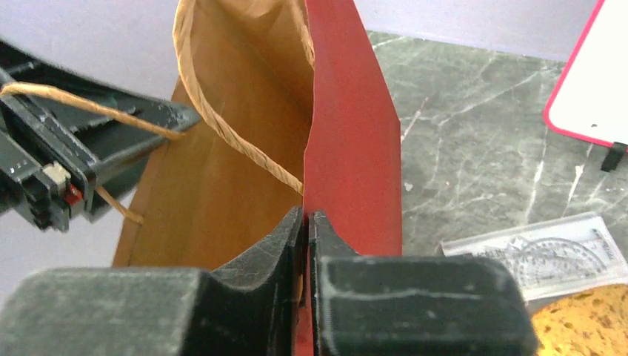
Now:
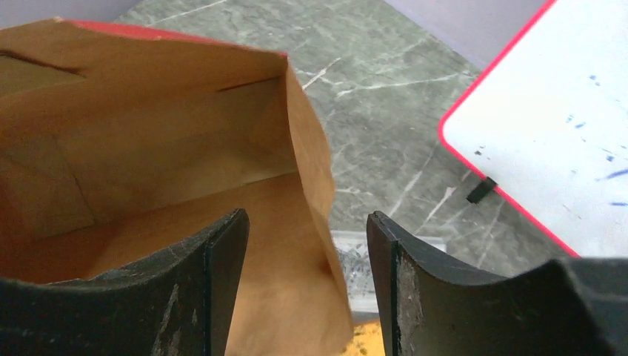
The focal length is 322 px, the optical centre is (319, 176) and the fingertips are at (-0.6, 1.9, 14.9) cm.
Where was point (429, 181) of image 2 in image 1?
[554, 167]
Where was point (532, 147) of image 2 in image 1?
out of view
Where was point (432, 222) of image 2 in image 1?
[576, 200]
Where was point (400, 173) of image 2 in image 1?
[523, 168]
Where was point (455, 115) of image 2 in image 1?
[557, 102]
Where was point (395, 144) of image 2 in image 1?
[508, 147]
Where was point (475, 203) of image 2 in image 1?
[612, 171]
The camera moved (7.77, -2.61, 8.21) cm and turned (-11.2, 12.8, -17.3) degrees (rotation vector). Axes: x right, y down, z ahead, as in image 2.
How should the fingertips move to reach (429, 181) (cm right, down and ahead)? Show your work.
Same point in image 1: (554, 167)
Lens distortion: small, but the parallax is too slight for a reliable depth
Depth ~ 37.8 cm
Right of the camera = (x - centre x) * depth / focal length = (429 - 319) * 37.8 / 322 = 12.9 cm
Down from the camera = (y - centre y) * depth / focal length = (181 - 176) * 37.8 / 322 = 0.6 cm
Offset = (right, down, depth) - fingertips = (12.9, 0.6, 37.8) - (-0.6, 1.9, 14.9) = (13.5, -1.3, 22.9) cm
If I closed now, would that point be between the fingertips? no
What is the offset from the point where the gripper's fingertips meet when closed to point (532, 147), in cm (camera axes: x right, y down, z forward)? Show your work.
Same point in image 1: out of view, so can't triangulate
Depth ~ 30.8 cm
Right of the camera = (x - centre x) * depth / focal length = (532 - 319) * 30.8 / 322 = 20.4 cm
Down from the camera = (y - centre y) * depth / focal length = (147 - 176) * 30.8 / 322 = -2.8 cm
Offset = (right, down, depth) - fingertips = (20.4, -2.8, 30.8) - (-0.6, 1.9, 14.9) = (21.0, -4.7, 15.9) cm
If I closed now, would that point be between the fingertips? no
